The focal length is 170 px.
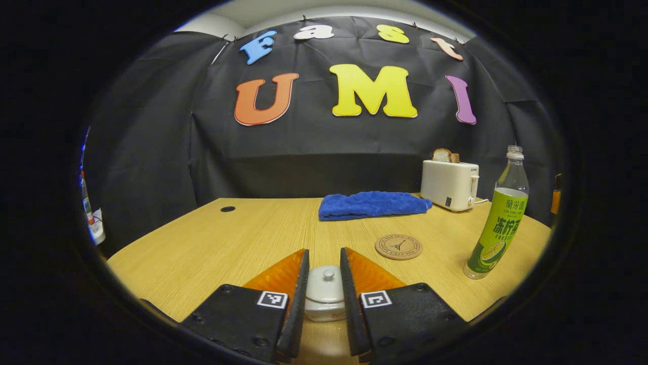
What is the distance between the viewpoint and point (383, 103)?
1.686 feet

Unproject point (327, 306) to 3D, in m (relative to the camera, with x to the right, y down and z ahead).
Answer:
(0.002, 0.089, 0.078)

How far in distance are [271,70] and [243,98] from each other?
0.204m

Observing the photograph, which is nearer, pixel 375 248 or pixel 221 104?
pixel 375 248

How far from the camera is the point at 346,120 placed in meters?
0.546

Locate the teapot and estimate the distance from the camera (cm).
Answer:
(324, 296), 8.5 cm

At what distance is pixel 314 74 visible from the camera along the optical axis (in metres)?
0.532

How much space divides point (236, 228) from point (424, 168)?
1.989 feet

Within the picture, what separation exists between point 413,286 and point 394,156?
55.4cm

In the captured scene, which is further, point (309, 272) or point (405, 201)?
point (405, 201)

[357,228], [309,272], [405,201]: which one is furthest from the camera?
[405,201]

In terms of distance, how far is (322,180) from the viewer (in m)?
0.590

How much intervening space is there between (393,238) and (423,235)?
0.227 feet

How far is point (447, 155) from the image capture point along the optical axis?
1.288 ft

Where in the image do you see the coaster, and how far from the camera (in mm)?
(398,246), 246 mm

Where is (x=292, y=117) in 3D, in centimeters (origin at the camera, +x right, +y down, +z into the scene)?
(-11.8, -29.8, 56.4)

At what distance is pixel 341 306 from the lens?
7.7 cm

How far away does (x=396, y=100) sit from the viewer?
50.2 cm

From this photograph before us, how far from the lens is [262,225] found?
0.361 meters
